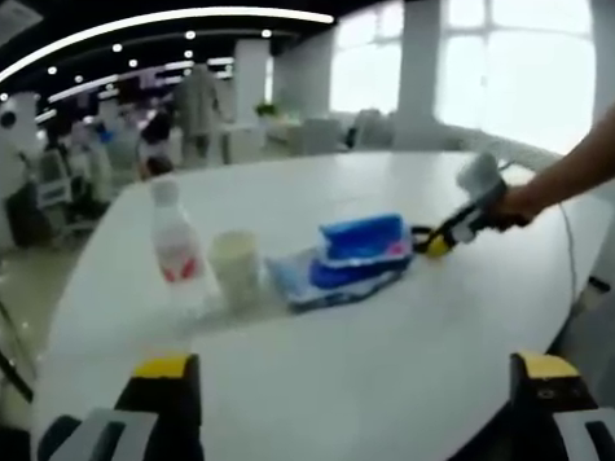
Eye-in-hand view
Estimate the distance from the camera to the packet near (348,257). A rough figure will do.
40 centimetres
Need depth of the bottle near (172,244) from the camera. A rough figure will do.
27 centimetres
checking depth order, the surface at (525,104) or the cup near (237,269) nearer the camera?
The cup near (237,269)
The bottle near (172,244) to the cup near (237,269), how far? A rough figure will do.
8 centimetres
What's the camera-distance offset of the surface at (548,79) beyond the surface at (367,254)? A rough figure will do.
100 centimetres
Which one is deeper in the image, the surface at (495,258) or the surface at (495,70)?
The surface at (495,70)
